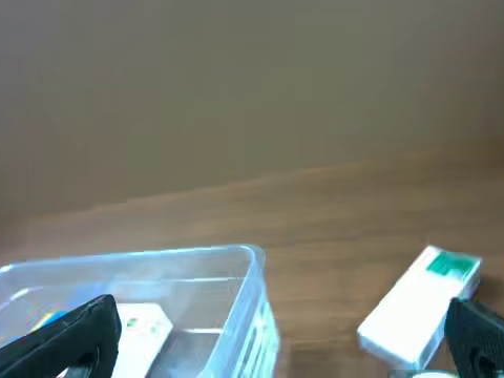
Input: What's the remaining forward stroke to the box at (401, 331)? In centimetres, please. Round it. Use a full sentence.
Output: In the gripper's forward direction, the gap from the tips to the box at (401, 331) measures 12 cm.
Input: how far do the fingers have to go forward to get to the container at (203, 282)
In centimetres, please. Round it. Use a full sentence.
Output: Depth-wise, along the approach, the container at (203, 282) lies in front of the fingers by 18 cm.
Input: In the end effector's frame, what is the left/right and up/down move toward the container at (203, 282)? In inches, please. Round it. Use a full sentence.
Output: The sideways and vertical offset from the gripper's axis to the container at (203, 282) is 3 in left and 6 in down.
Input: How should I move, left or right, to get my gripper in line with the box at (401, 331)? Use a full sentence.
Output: In this image, the box at (401, 331) sits on the gripper's right.
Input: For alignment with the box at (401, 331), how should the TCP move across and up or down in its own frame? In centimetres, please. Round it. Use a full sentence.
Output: The sideways and vertical offset from the gripper's axis to the box at (401, 331) is 8 cm right and 14 cm down.
